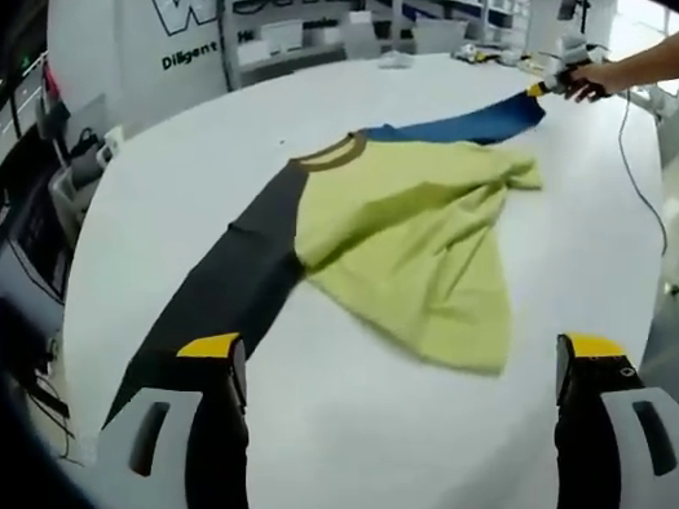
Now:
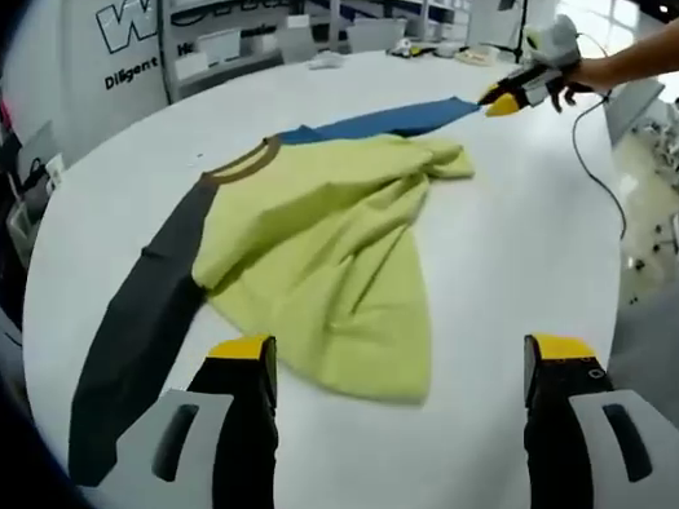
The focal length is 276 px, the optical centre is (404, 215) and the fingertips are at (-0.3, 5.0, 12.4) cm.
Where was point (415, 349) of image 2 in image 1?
[497, 330]
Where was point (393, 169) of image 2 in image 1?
[479, 176]
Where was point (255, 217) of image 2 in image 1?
[355, 206]
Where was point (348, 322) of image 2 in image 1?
[443, 304]
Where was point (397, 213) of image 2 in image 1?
[483, 215]
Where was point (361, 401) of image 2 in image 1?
[450, 370]
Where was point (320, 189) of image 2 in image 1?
[417, 187]
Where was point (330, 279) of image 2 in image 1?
[429, 267]
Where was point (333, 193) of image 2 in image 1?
[428, 191]
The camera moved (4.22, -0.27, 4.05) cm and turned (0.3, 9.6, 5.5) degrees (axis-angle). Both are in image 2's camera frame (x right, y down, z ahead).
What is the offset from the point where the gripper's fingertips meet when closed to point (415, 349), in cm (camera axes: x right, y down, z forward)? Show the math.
Same point in image 1: (497, 330)
Lens distortion: too large to triangulate
Depth by eye ≈ 17.3 cm
Right of the camera ≈ 0.8 cm
Down from the camera ≈ 9.2 cm
From the fingertips = (right, down, depth) - fingertips = (0.8, 9.2, 17.3) - (-0.3, 5.0, 12.4) = (1.1, 4.2, 4.9) cm
Would closing now pinch that exact spot? no
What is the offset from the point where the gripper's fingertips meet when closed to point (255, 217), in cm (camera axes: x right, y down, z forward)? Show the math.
Same point in image 1: (355, 206)
Lens distortion: too large to triangulate
Depth by eye ≈ 21.7 cm
Right of the camera ≈ -13.1 cm
Down from the camera ≈ 0.2 cm
From the fingertips = (right, down, depth) - fingertips = (-13.1, 0.2, 21.7) - (-0.3, 5.0, 12.4) = (-12.8, -4.8, 9.3) cm
Would closing now pinch that exact spot? no
